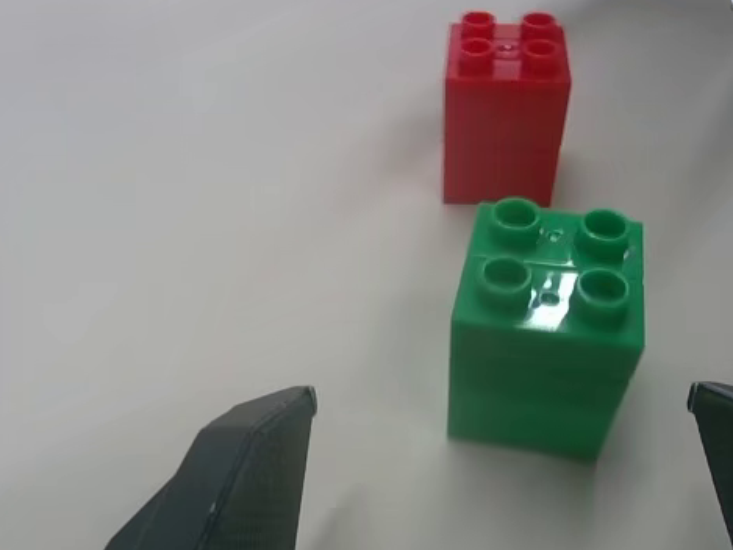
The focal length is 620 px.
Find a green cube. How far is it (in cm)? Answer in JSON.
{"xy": [549, 310], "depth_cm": 10.3}
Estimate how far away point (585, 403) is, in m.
0.11
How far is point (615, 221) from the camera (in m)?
0.11
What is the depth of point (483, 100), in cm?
15.7
